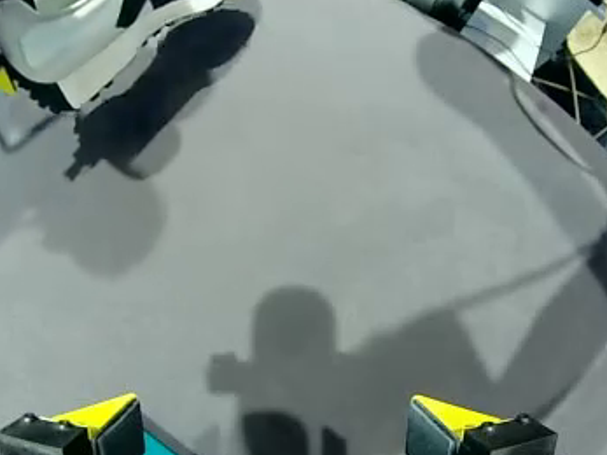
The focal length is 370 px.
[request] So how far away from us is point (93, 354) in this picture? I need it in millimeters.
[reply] 281mm.
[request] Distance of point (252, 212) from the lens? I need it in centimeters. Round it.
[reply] 34cm.
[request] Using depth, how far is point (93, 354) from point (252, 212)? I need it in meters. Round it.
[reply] 0.20m.
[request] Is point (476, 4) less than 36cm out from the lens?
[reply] Nope.
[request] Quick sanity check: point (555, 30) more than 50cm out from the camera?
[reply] Yep.
